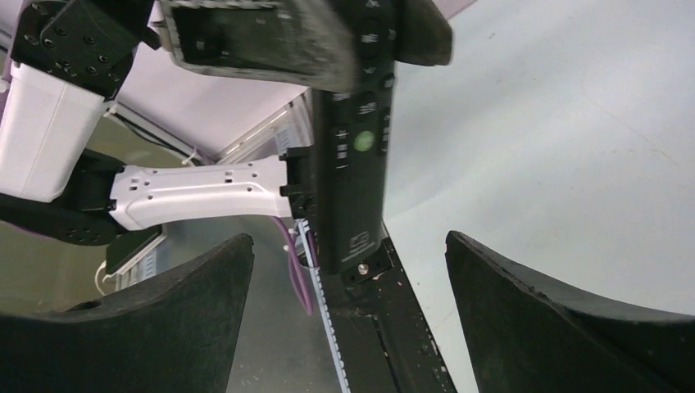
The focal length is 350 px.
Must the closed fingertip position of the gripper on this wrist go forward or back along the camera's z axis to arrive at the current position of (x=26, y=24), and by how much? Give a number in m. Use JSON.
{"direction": "forward", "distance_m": 0.055}

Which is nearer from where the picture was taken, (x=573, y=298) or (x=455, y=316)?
(x=573, y=298)

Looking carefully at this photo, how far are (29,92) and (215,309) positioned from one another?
25.1cm

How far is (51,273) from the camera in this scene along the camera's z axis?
1327 millimetres

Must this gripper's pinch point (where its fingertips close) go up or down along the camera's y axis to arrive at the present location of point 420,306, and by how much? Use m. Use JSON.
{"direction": "down", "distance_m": 0.115}

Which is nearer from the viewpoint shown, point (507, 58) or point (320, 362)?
point (320, 362)

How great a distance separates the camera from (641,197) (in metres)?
0.364

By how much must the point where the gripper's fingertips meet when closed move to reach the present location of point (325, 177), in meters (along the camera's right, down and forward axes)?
(-0.009, -0.025, -0.008)

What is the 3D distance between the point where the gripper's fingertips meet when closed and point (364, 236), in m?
0.025

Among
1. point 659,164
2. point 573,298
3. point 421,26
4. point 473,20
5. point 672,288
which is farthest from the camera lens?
point 473,20

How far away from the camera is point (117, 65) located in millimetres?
233

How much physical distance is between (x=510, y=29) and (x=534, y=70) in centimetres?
9.6

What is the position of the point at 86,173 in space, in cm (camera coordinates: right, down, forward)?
(-28.8, -2.7, 38.1)

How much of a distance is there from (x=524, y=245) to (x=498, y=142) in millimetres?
142

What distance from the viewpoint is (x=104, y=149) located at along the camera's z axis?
0.622 meters

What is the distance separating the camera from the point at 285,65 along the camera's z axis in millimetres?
114

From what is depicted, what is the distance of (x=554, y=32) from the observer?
1.613 feet

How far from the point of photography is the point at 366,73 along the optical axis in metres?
0.126

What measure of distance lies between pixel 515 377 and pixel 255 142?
69.0 cm

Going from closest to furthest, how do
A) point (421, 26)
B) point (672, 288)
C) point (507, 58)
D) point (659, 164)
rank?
point (421, 26) → point (672, 288) → point (659, 164) → point (507, 58)

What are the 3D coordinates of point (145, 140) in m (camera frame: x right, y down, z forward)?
(-0.373, -0.105, 0.638)

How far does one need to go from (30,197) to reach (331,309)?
349 millimetres

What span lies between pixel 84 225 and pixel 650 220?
581 millimetres

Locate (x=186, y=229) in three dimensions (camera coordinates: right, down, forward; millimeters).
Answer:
(-331, 64, 708)

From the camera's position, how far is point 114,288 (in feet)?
2.426

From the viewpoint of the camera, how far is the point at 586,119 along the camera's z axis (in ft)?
1.384

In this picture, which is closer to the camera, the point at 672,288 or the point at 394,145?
the point at 672,288
